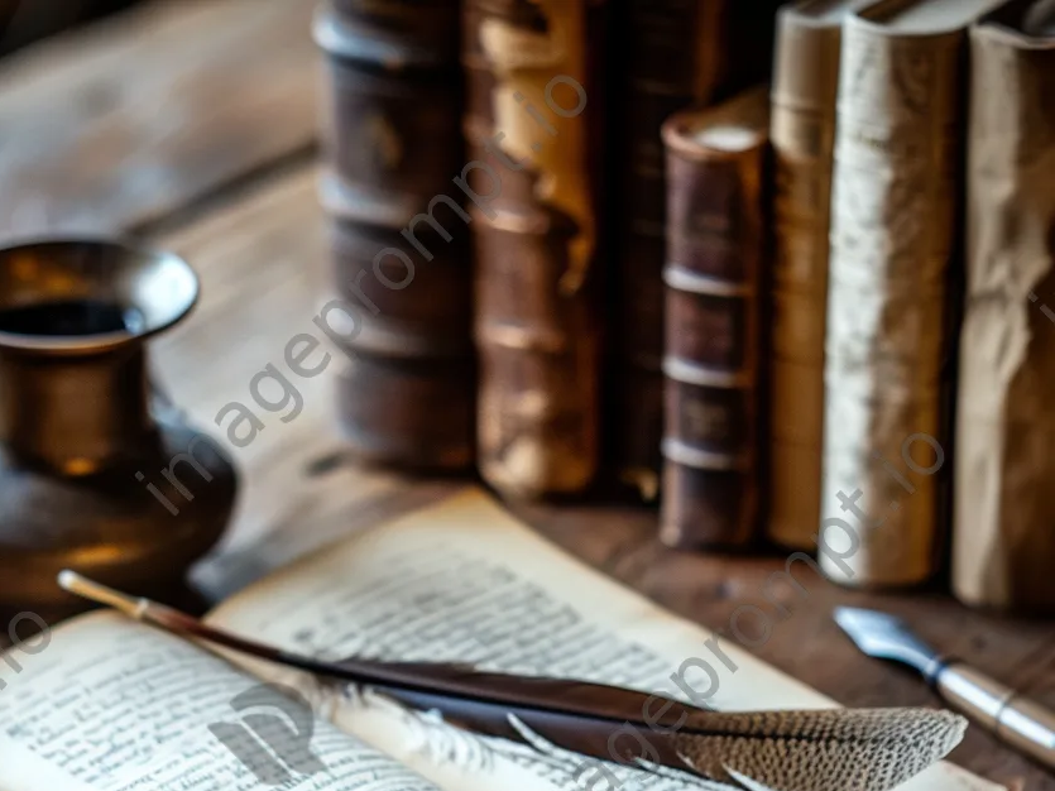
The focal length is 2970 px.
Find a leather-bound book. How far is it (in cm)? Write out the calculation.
Location: (715, 324)
Opposite edges: (708, 545), (719, 106)
Apparent span = √((719 − 708)² + (545 − 106)²) = 439 px
Actual span ≈ 13.1 cm
Distance from the camera = focal length × actual span / apparent span = 2970 × 13.1 / 439 = 88.6 cm
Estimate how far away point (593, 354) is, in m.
0.929
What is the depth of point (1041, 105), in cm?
81.3
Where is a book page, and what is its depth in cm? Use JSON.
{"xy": [591, 640], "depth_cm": 86.3}
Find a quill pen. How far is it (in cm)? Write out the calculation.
Location: (620, 713)
Opposite edges: (58, 578), (938, 758)
Apparent span = √((938 − 58)² + (758 − 578)²) = 898 px
Actual span ≈ 23.8 cm
Distance from the camera = focal length × actual span / apparent span = 2970 × 23.8 / 898 = 78.7 cm
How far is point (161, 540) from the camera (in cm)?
86.9
